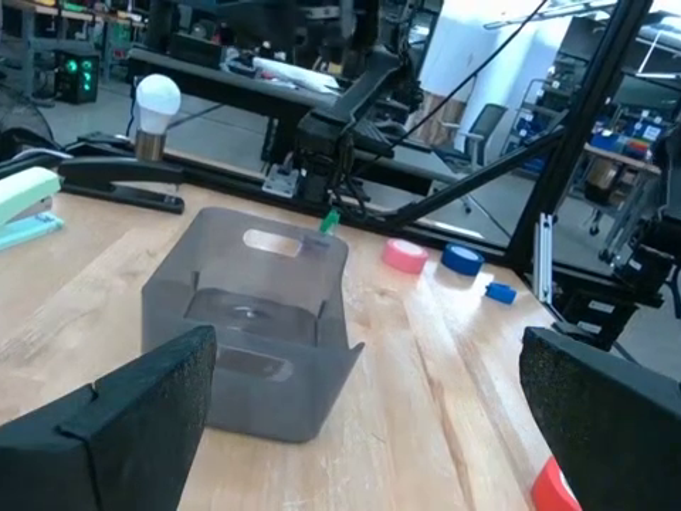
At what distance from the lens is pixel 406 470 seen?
31.1 cm

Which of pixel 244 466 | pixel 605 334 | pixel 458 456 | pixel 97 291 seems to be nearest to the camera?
pixel 244 466

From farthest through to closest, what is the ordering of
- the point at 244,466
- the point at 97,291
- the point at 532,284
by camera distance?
the point at 532,284, the point at 97,291, the point at 244,466

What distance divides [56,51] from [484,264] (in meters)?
4.387

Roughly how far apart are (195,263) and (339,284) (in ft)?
0.442

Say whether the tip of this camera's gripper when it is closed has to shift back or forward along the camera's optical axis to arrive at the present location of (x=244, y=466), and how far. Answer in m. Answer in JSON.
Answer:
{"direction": "forward", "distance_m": 0.166}

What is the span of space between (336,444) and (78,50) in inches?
182.91

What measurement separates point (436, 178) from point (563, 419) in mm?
1041

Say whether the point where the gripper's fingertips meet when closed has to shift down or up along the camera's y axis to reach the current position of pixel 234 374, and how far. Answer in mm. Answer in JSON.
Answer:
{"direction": "down", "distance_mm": 50}

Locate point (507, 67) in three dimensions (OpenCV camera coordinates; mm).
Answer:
(1429, -1615, 4008)

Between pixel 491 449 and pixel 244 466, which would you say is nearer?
pixel 244 466

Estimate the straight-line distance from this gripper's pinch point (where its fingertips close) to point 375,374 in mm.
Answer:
307

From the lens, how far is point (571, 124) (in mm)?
704

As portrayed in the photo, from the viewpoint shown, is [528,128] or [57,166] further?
[528,128]

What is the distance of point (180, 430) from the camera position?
0.278ft

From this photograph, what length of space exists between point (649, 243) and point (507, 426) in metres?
0.601

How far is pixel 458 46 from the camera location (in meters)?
3.909

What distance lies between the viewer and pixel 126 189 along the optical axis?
0.596m

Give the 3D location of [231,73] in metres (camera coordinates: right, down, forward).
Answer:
(-0.248, -0.415, 1.038)

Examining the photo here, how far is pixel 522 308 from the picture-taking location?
0.642 metres

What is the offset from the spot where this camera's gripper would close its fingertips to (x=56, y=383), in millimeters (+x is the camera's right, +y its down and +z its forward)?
(-190, 63, 178)

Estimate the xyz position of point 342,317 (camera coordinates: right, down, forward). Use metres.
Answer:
(0.001, 0.048, 0.358)

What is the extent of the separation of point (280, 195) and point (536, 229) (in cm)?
42.0

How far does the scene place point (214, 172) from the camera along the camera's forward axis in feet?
2.522

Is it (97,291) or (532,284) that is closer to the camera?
(97,291)

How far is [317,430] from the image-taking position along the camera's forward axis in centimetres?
30.3

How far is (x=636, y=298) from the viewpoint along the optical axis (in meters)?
0.823
